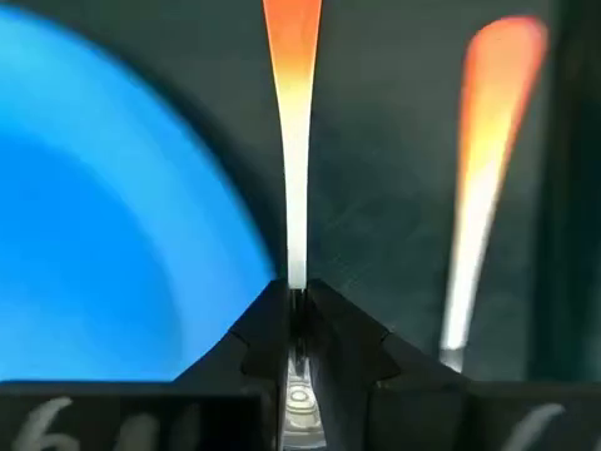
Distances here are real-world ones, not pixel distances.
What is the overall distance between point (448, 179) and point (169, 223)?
0.088 metres

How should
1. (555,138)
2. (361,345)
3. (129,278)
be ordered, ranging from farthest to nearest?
(129,278) → (555,138) → (361,345)

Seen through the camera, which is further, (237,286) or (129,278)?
(129,278)

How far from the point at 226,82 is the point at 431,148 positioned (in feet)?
0.222

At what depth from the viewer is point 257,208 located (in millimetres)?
134

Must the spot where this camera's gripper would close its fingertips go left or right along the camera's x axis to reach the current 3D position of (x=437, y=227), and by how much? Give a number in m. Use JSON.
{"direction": "right", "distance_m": 0.043}

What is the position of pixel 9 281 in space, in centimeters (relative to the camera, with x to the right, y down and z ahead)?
(-11.8, 2.3, 15.2)

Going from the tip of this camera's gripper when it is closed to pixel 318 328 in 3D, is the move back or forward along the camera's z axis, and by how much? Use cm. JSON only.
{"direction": "back", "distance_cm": 2.3}

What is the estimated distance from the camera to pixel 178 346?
0.142 m

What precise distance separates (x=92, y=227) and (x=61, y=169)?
0.90 inches

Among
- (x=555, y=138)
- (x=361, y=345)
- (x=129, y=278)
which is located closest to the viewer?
(x=361, y=345)

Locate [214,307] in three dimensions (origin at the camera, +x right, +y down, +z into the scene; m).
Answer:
(-0.028, 0.026, 0.128)

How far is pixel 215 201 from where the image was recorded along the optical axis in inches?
4.68

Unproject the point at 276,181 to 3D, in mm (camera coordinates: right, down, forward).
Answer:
(-8, -14, 133)

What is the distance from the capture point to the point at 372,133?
0.129 m

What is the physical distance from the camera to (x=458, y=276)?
0.428 feet

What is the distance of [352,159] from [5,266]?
14.1 centimetres

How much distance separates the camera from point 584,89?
11.5 centimetres

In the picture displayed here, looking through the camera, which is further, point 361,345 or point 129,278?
point 129,278

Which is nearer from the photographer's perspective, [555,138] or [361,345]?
[361,345]

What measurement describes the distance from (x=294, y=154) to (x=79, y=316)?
0.105 m

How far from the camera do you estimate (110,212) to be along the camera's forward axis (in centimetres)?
13.7

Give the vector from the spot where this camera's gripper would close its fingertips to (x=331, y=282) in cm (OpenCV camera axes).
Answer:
(1.0, -0.1, 2.9)

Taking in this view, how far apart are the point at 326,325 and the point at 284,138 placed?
70 mm

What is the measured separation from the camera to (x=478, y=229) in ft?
0.415

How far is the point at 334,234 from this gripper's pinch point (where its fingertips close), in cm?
3.3

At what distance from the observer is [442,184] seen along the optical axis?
13.0 cm
